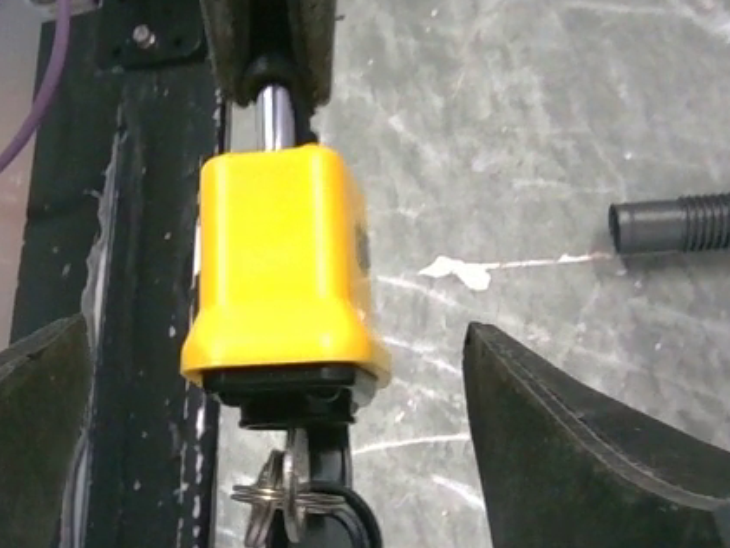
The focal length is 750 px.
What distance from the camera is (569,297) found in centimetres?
35.7

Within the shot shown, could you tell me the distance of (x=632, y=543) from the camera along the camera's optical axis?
76mm

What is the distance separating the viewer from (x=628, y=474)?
0.080 m

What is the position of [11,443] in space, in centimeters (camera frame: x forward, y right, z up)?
(10.8, -5.3, -2.5)

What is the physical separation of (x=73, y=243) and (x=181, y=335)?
0.288ft

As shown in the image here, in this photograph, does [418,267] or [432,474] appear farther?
[418,267]

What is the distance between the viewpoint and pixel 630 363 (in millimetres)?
343

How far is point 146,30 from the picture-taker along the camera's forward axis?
1.422 ft

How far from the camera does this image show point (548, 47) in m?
0.397

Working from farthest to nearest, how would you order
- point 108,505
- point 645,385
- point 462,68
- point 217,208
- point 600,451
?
point 462,68 > point 108,505 > point 645,385 > point 217,208 > point 600,451

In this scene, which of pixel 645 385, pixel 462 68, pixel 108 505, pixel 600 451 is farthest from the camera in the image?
pixel 462 68

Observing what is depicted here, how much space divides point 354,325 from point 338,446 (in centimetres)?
2.5

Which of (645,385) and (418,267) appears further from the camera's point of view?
(418,267)

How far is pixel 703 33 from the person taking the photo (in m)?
0.383

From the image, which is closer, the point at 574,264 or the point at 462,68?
the point at 574,264

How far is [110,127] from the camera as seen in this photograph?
16.98 inches

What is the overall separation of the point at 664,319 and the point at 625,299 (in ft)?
0.061

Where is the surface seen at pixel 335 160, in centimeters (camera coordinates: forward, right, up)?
(11.5, -0.5, 1.7)

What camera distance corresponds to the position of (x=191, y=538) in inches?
13.98

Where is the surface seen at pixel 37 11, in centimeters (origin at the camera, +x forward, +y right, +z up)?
(47.3, -21.6, 17.3)

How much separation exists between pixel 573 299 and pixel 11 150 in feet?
1.023

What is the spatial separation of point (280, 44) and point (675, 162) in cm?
29.2

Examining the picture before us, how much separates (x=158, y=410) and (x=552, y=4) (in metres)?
0.296
